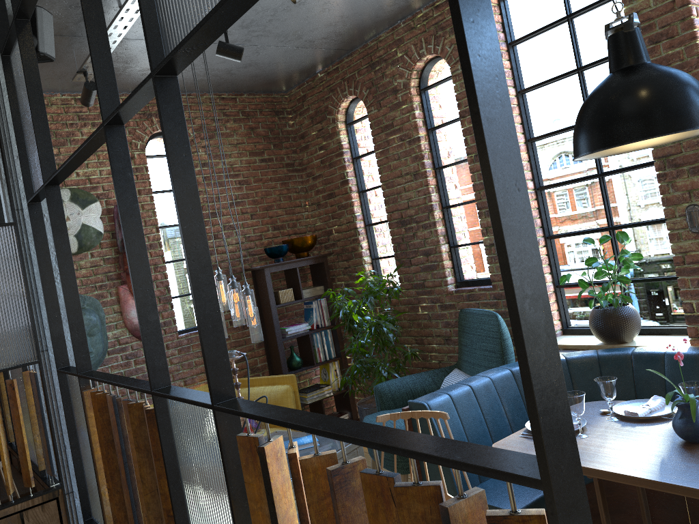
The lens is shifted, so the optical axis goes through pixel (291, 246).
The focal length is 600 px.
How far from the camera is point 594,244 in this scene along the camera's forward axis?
11.6 ft

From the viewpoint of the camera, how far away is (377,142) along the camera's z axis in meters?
5.02

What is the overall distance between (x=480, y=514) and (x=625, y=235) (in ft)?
11.4

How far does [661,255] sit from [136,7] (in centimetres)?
335

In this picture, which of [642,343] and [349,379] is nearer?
[642,343]

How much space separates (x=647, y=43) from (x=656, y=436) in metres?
2.04

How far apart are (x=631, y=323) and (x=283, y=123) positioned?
3592 millimetres

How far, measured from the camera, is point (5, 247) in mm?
2819

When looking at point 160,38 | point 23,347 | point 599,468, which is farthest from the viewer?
point 23,347

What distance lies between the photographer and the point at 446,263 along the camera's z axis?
183 inches

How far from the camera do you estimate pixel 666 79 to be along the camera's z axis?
217 cm

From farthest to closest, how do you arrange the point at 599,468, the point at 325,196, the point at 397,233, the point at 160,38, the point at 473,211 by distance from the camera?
the point at 325,196 > the point at 397,233 > the point at 473,211 > the point at 599,468 > the point at 160,38

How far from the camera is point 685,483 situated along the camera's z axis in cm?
208

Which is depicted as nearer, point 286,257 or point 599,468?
point 599,468

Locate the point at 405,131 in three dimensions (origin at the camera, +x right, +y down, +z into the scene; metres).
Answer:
(0.89, -0.91, 4.74)

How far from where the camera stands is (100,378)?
184cm

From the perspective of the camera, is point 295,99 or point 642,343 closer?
point 642,343

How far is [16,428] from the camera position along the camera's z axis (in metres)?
2.76

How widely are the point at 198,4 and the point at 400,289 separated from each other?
370cm

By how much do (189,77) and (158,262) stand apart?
1.57 m

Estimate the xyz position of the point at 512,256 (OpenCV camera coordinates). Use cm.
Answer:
(21, 1, 57)

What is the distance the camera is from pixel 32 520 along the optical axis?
273 centimetres

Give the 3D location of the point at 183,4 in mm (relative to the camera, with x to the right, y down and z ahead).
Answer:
(-201, -444, 1102)
